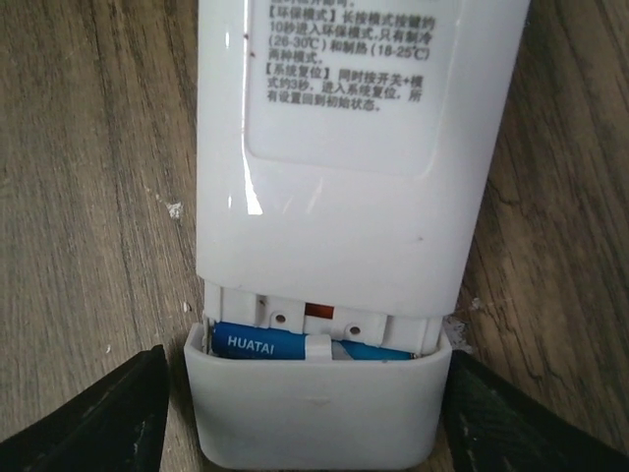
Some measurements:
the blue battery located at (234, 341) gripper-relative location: left: 1.8 centimeters, up: 1.7 centimeters, back: 0.7 centimeters
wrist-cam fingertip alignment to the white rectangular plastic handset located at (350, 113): right: 0.5 centimeters, up: 6.3 centimeters
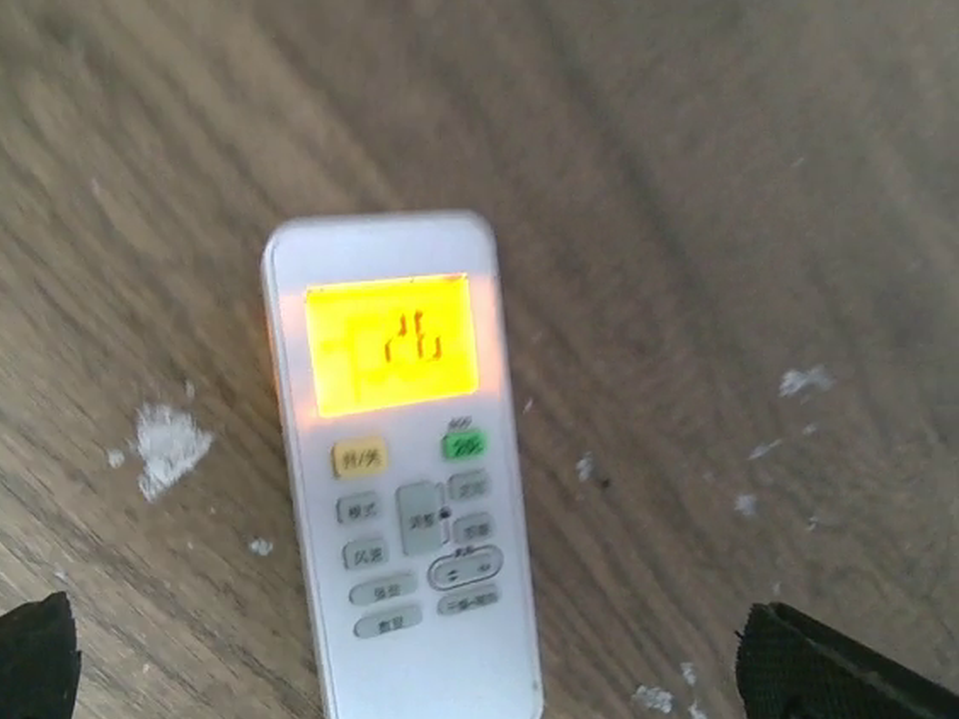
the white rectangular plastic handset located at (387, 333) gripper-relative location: left: 0.8 centimeters, up: 2.3 centimeters, forward: 7.1 centimeters
